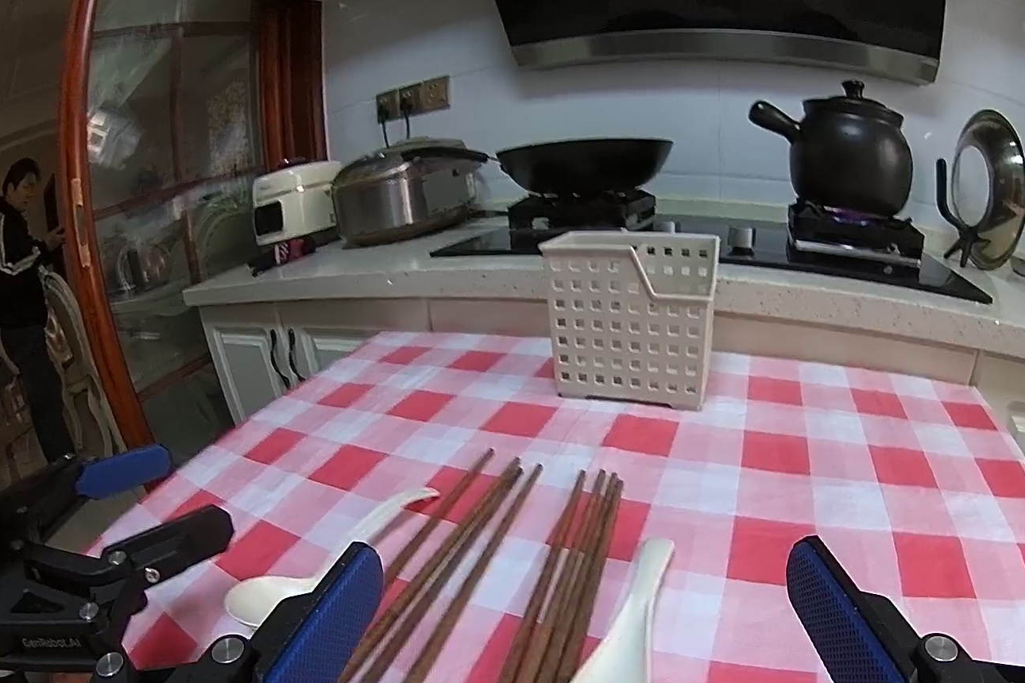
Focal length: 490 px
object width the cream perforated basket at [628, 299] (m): 0.143
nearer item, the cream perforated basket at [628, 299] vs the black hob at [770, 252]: cream perforated basket
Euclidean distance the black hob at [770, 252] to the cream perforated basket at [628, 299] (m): 0.308
